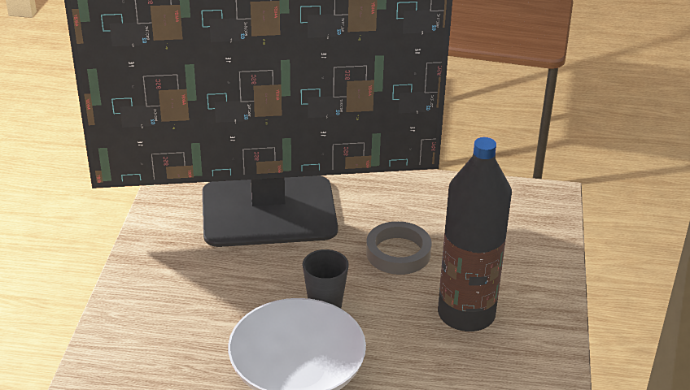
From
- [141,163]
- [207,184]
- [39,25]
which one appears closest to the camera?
[141,163]

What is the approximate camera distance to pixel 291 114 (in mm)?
1809

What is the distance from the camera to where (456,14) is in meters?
3.434

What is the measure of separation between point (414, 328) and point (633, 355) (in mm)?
1418

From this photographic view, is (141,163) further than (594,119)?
No

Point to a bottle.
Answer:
[474, 240]

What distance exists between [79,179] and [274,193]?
5.732 feet

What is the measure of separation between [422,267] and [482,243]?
231mm

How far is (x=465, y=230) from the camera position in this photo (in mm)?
1598

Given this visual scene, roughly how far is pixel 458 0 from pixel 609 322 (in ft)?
3.586

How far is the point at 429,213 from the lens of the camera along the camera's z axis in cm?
193.3

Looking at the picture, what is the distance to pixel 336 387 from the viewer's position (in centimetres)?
155.0

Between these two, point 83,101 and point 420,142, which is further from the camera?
point 420,142

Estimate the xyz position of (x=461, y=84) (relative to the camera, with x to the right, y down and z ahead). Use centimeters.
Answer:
(40.4, -38.2, 398.4)

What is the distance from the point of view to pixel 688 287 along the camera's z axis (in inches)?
78.58

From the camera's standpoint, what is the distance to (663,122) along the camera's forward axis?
150.39 inches

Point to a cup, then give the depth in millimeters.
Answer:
[325,275], 1735 millimeters

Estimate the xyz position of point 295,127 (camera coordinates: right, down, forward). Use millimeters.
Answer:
(-78, -108, 1824)

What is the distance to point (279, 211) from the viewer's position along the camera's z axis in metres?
1.913
